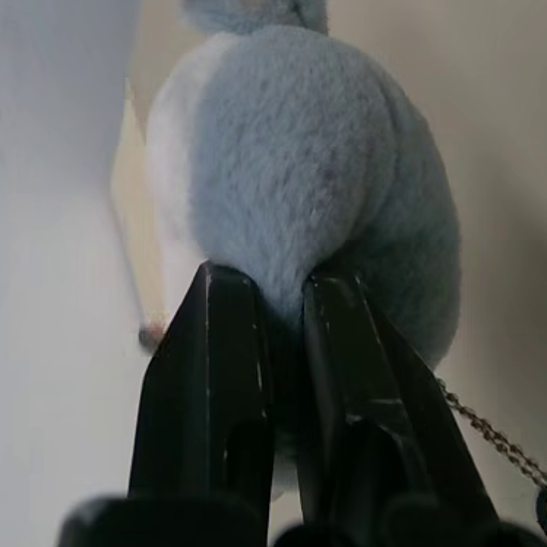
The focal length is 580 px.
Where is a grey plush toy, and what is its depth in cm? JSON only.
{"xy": [296, 158], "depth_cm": 8.1}
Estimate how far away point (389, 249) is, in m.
0.093
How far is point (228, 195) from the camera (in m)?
0.083
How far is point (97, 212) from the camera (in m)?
0.824
